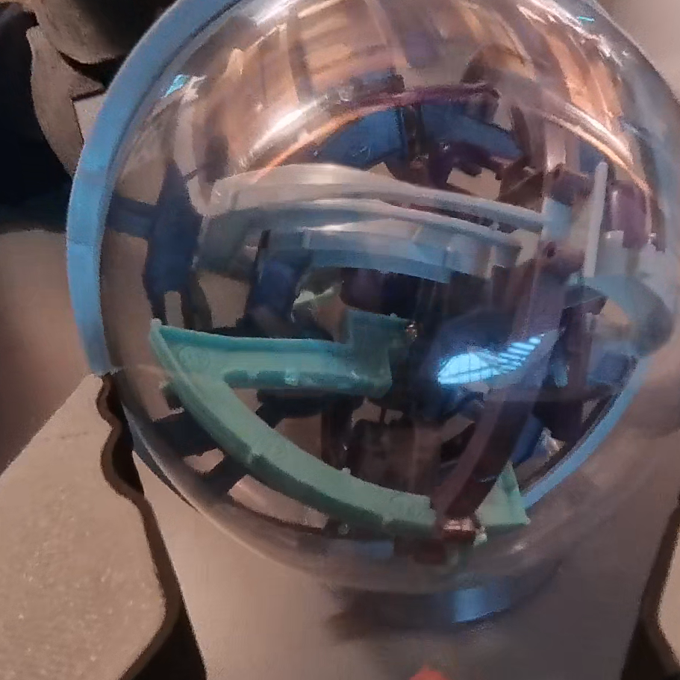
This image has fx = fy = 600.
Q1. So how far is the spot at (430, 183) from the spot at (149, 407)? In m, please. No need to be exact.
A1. Around 0.07 m

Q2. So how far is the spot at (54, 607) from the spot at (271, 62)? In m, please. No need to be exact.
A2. Around 0.10 m

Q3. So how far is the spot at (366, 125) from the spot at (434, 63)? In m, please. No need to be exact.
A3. Around 0.02 m

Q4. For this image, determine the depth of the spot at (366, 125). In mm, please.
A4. Around 117 mm

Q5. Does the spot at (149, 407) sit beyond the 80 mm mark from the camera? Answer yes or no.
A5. Yes

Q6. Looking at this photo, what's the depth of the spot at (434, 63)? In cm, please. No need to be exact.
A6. Around 12 cm

